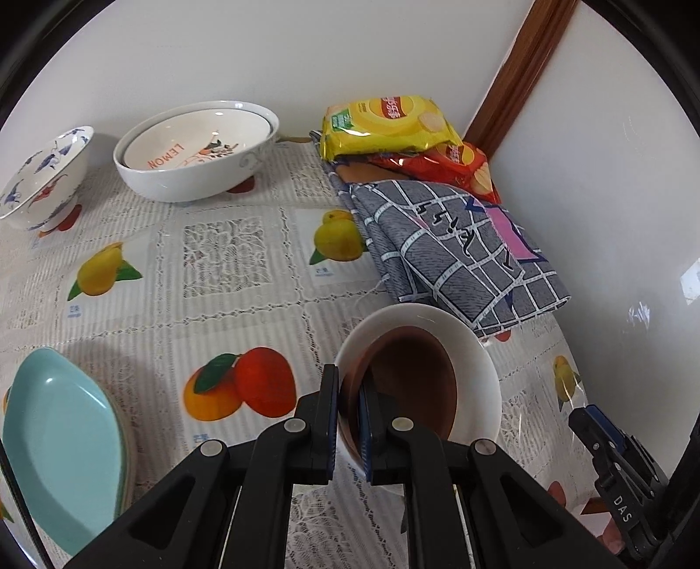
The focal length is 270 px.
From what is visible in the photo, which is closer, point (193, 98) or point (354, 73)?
point (193, 98)

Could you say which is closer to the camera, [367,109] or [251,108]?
[251,108]

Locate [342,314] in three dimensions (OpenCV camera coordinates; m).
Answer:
(-0.002, 0.008, 0.225)

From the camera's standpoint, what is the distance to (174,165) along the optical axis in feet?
0.823

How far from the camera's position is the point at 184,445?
0.463ft

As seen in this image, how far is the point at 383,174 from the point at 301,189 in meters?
0.121

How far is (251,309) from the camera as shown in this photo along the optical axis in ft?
0.673

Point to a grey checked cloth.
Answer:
[451, 245]

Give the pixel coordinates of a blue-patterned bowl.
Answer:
(40, 175)

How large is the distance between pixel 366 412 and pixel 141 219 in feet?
0.952

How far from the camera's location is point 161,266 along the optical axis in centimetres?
19.7

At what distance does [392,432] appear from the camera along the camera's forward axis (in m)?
0.072

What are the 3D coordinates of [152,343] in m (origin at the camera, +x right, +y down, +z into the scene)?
(-0.149, 0.030, 0.167)

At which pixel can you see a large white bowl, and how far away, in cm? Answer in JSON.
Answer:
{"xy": [197, 175], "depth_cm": 19.2}

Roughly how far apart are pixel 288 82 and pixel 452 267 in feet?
1.159

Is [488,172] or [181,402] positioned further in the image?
[488,172]

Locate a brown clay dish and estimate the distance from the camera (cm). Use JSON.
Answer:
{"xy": [407, 381], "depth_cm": 12.6}

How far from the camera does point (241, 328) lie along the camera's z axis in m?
0.196

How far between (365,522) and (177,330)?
200 millimetres

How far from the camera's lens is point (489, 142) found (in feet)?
1.445

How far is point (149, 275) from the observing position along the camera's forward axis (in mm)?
191
